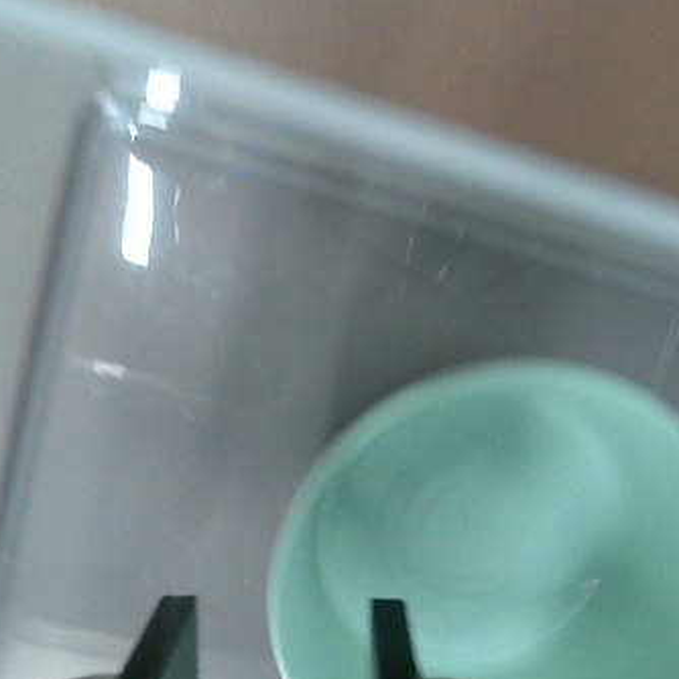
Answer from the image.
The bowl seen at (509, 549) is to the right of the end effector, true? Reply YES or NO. YES
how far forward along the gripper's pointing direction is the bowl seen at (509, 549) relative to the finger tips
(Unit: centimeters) 7.4 centimeters
